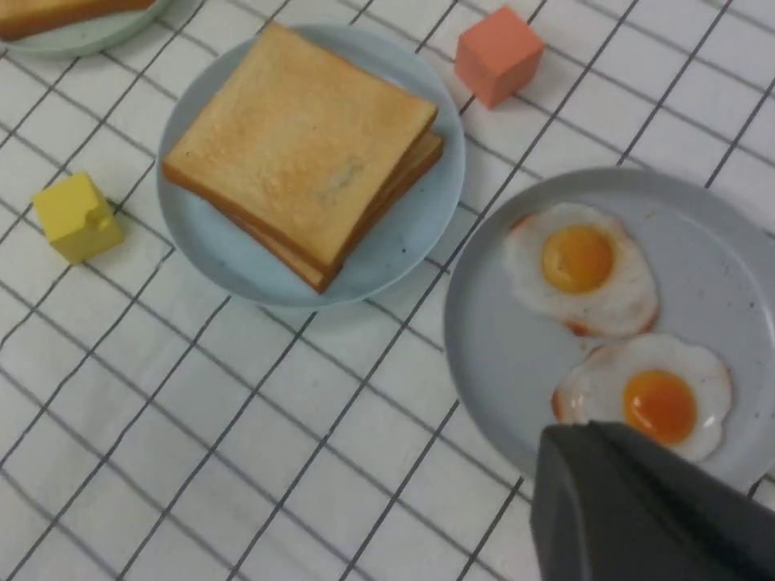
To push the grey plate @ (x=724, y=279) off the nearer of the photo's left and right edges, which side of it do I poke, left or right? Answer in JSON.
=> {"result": "left"}
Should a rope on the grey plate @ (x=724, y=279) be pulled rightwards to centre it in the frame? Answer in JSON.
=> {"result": "no"}
